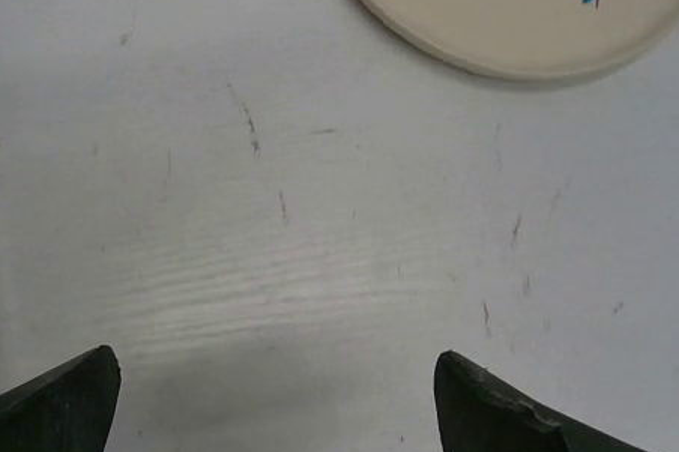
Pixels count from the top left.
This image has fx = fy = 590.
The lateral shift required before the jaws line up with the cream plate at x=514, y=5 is 0.106 metres to the right.
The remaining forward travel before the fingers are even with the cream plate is 0.201 metres.
